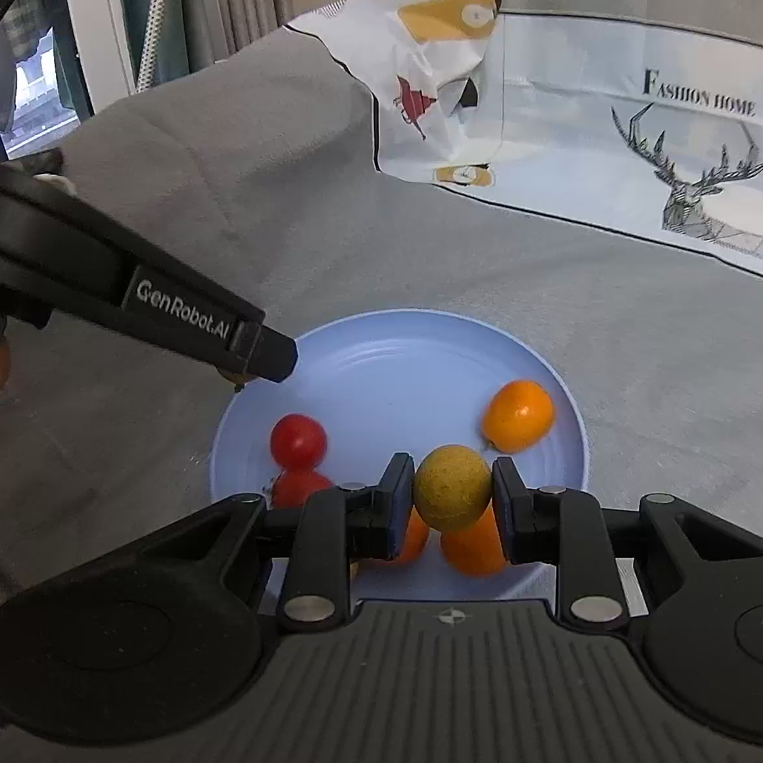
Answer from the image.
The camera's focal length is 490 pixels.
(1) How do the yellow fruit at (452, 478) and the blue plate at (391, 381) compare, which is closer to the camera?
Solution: The yellow fruit.
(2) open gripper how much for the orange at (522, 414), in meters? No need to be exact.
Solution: 0.04 m.
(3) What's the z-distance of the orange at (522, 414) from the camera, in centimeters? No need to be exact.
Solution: 25 cm.
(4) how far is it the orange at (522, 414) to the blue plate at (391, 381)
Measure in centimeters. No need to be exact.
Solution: 9 cm.
